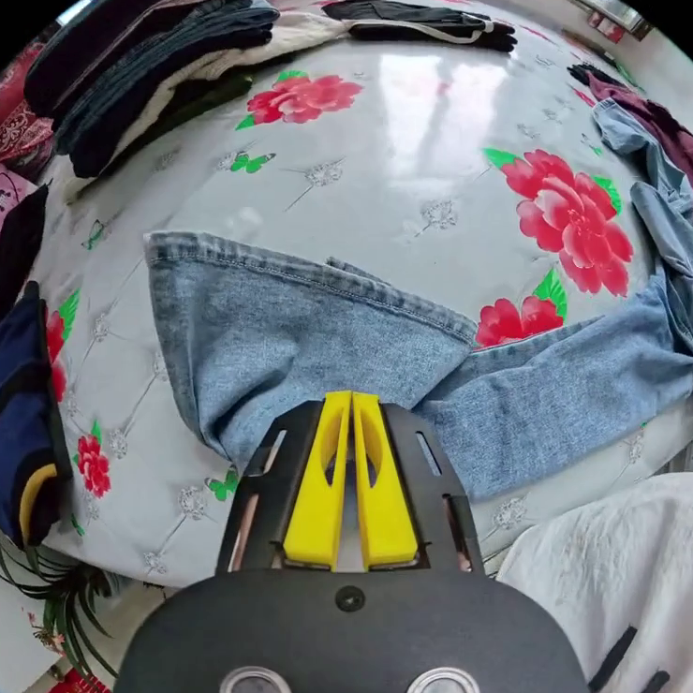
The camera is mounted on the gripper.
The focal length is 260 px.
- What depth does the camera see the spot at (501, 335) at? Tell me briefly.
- 20.0cm from the camera.
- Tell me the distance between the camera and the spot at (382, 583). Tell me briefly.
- Maybe 4.0cm.
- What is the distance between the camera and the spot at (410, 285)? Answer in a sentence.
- It's roughly 21.2cm from the lens.
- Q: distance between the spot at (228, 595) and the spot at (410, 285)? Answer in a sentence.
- I get 21.9cm.
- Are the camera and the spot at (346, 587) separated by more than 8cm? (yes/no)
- No
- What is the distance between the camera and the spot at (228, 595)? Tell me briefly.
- Roughly 3.6cm.
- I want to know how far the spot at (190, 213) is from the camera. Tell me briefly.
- Maybe 23.4cm.
